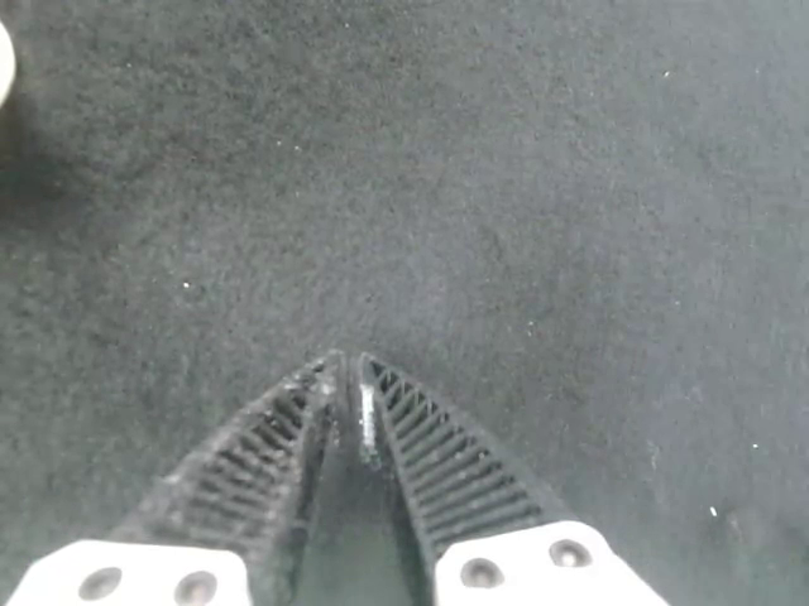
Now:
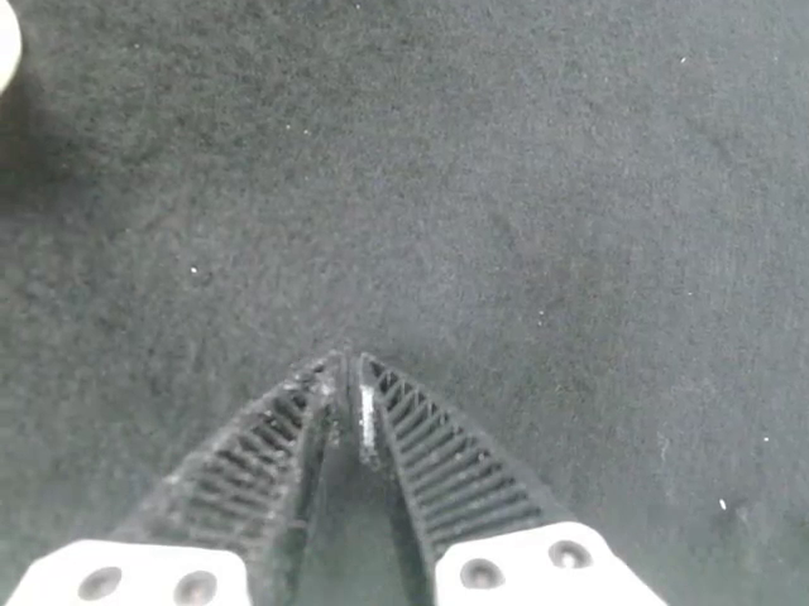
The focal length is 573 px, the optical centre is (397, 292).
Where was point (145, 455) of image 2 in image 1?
[139, 469]
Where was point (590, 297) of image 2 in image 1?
[579, 307]
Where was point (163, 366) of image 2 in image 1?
[156, 381]
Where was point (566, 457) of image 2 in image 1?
[558, 466]
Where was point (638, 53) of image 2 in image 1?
[622, 68]
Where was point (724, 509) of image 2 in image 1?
[715, 515]
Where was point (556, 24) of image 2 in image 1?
[541, 41]
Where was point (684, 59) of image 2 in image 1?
[667, 74]
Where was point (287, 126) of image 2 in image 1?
[278, 143]
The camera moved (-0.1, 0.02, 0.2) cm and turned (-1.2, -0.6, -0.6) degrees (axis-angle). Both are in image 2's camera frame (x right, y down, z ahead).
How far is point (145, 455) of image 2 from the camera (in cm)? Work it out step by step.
Same point in image 1: (139, 469)
Lens distortion: small
Without the rotation = (139, 469) rotated by (1.2, 0.6, 0.6) degrees = (146, 453)
Parallax in y = 453 - 455 = -2 px, too small to triangulate
Depth: about 13.1 cm
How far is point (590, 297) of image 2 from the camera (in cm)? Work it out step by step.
Same point in image 1: (579, 307)
Lens distortion: small
Without the rotation = (579, 307) rotated by (1.2, 0.6, 0.6) degrees = (585, 297)
Parallax in x = 585 - 590 = -5 px, too small to triangulate
Depth: about 17.7 cm
